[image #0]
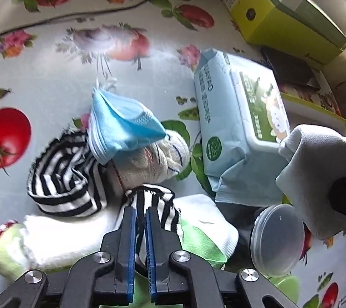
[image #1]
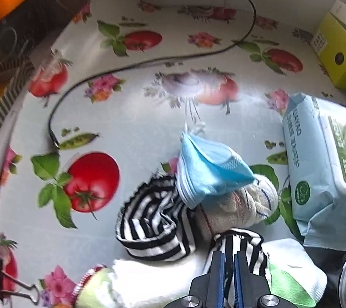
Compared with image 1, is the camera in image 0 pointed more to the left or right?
right
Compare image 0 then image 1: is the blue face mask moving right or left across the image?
right
